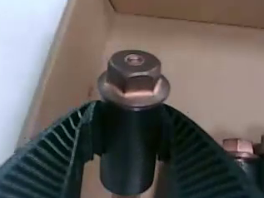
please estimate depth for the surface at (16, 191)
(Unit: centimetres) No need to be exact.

9

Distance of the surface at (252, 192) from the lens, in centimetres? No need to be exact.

9

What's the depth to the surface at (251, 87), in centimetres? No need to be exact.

21

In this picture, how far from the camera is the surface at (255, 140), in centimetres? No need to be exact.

20

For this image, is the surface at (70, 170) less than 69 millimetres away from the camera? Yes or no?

no

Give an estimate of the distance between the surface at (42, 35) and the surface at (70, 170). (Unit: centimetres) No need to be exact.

18

